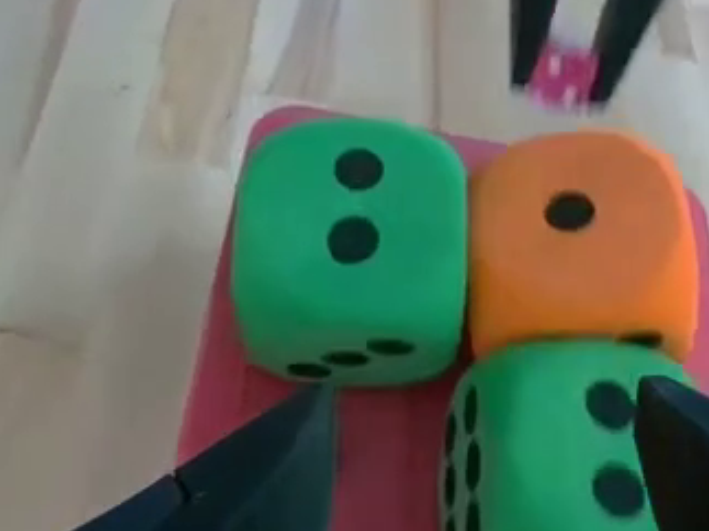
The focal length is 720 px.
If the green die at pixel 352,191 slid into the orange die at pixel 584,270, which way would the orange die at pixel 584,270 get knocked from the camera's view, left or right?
right
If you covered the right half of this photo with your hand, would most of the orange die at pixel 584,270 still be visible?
no
